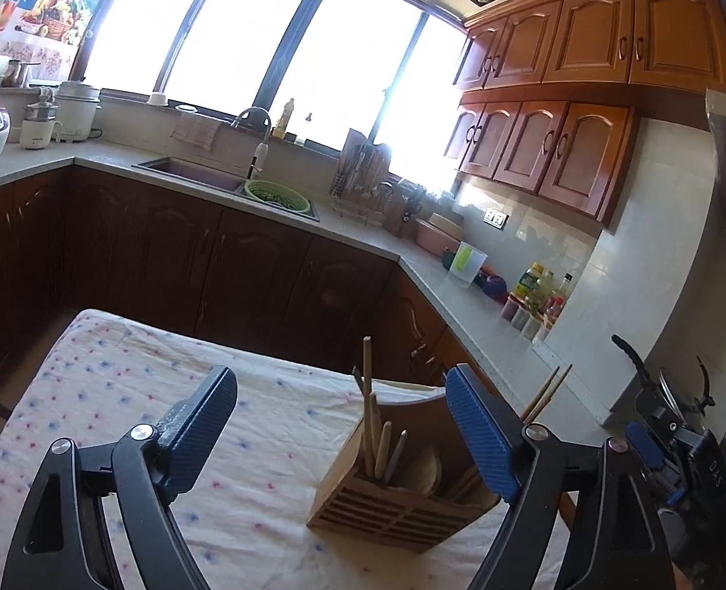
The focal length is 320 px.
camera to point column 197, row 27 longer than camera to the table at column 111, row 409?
yes

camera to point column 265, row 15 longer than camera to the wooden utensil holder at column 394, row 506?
yes

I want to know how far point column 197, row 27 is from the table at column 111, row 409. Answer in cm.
That's roughly 203.3 cm.

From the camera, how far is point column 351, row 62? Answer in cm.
I'd say 150.0 cm.

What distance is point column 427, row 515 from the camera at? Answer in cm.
23.8 cm from the camera.

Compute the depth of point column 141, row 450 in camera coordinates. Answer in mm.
Close to 61 mm.

